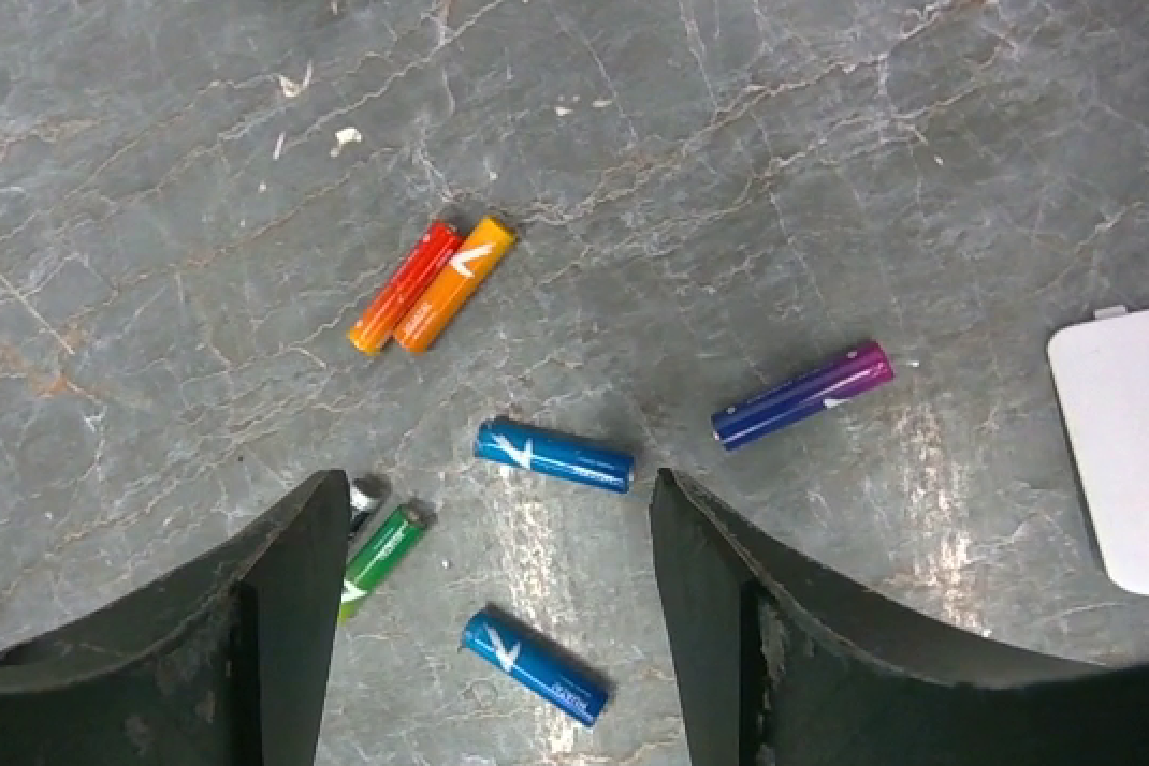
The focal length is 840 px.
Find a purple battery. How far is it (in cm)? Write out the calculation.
Location: (860, 370)
Endpoints: (718, 437), (885, 358)
Span in the image = √((885 − 718)² + (437 − 358)²) = 185 px
Physical span ≈ 4.2 cm
Depth = focal length × physical span ÷ span in the image = 840 × 4.2 ÷ 185 = 19.1 cm
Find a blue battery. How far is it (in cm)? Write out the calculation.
Location: (505, 443)
Endpoints: (478, 435), (632, 474)
Span in the image = √((632 − 478)² + (474 − 435)²) = 159 px
Physical span ≈ 4.2 cm
Depth = focal length × physical span ÷ span in the image = 840 × 4.2 ÷ 159 = 22.2 cm
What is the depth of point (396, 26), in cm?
23.7
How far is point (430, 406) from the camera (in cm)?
23.9
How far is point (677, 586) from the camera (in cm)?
13.0
